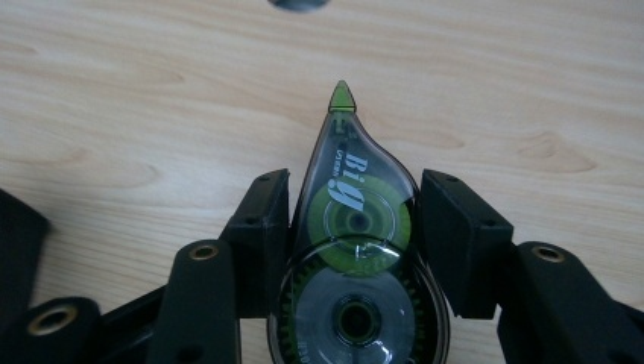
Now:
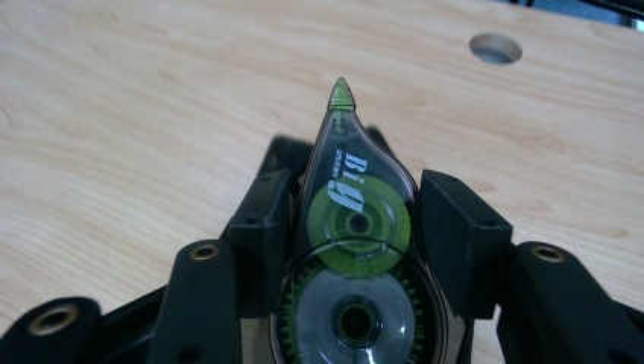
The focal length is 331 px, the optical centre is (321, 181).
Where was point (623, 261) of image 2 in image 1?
hidden
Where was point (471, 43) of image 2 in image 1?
out of view
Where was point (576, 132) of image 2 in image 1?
[387, 96]
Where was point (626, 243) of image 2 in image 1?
hidden
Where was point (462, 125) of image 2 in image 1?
[229, 104]
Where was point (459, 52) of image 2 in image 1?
[249, 0]
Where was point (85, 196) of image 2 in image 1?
out of view
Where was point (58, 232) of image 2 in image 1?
out of view
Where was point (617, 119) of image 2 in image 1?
[441, 71]
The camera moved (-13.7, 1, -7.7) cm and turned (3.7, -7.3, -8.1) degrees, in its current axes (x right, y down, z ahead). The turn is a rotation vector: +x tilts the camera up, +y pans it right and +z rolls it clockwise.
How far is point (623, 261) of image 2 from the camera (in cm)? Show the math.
Same point in image 1: hidden, so can't triangulate
Depth: about 20.7 cm
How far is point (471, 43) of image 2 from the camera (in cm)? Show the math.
Same point in image 1: out of view, so can't triangulate
Depth: about 33.1 cm
